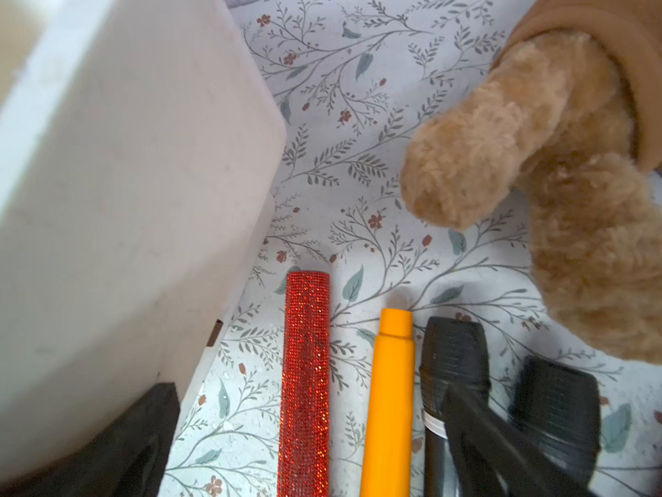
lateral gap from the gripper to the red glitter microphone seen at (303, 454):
left: 0.2in
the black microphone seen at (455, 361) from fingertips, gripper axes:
right: 3.8in, down: 2.4in and forward: 2.8in
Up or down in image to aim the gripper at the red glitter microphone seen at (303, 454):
down
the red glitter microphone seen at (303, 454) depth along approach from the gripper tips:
2.2in
